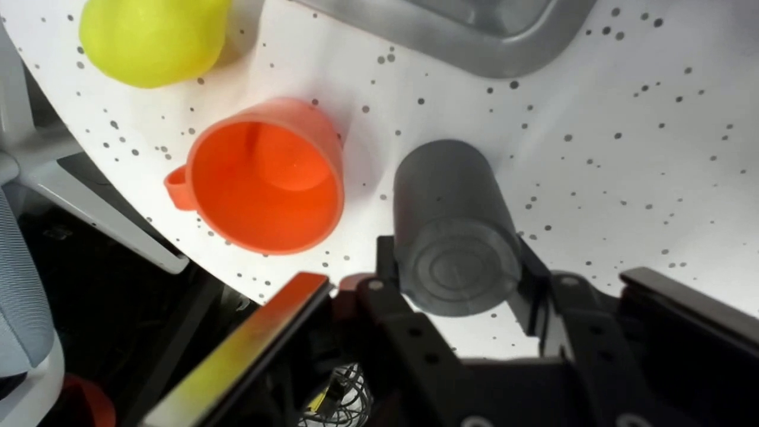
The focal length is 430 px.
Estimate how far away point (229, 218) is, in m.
0.172
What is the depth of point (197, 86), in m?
0.180
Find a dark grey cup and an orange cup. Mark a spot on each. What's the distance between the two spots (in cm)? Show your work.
Dark grey cup: pixel (451, 183), depth ≈ 15.5 cm
Orange cup: pixel (266, 183), depth ≈ 19.5 cm
Offset in the image plane ≈ 7.6 cm
Depth offset = 19.5 − 15.5 = 4.0 cm
Straight-line distance = √(offset in the image plane² + depth offset²) = √(7.6² + 4.0²) = 8.6 cm
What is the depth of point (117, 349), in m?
0.695
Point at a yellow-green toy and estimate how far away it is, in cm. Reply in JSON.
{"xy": [154, 38], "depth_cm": 13.9}
